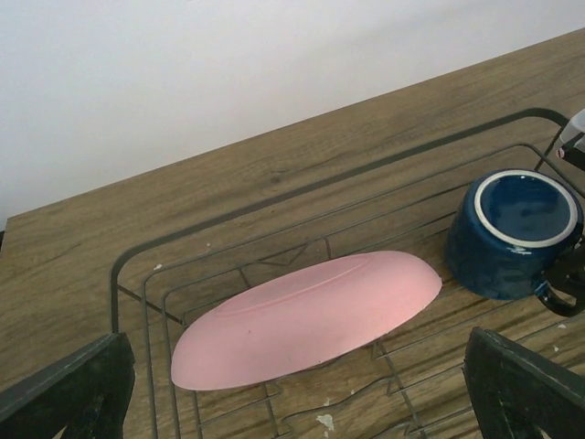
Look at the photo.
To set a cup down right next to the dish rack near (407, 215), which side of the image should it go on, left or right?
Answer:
Right
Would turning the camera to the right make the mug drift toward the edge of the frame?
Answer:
No
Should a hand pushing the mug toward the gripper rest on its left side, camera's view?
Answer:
No
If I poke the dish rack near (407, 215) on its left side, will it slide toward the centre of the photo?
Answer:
No
